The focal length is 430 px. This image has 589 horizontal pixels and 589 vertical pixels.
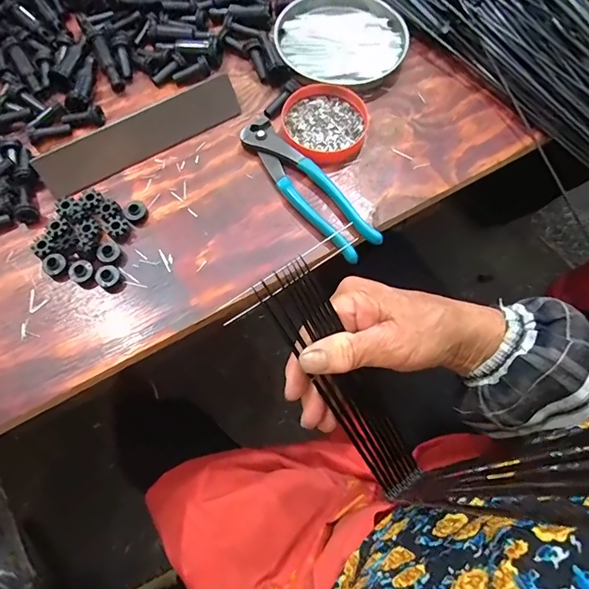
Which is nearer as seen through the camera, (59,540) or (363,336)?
(363,336)

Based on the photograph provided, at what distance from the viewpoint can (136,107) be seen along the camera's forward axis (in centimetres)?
42.7

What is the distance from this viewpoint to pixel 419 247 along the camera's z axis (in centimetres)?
123.1

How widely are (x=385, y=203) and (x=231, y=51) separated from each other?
234 mm

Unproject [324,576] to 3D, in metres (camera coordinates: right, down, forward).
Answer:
(0.024, 0.221, 0.341)

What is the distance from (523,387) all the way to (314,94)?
32.0 cm

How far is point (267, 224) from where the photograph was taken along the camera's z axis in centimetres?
37.9

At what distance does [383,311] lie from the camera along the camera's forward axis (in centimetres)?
27.6

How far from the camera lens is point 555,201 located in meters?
1.259

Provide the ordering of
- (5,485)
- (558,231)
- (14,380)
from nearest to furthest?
(14,380), (5,485), (558,231)

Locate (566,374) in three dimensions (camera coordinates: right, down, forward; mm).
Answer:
(173, 51, 277)

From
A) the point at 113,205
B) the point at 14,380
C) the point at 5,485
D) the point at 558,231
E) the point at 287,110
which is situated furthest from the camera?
the point at 558,231

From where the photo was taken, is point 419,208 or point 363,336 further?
point 419,208

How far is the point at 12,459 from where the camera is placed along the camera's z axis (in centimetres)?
105.1

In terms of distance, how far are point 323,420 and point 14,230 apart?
0.307 m

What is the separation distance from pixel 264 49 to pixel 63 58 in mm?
202

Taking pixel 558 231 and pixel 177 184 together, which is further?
pixel 558 231

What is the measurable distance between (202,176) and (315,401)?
0.759ft

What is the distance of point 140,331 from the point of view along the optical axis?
1.141 feet

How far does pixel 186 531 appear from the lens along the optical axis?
467 mm

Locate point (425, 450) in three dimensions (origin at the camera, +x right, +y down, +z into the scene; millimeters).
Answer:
(135, 162, 449)

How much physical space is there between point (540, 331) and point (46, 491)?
1.216 m

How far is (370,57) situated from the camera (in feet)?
1.470
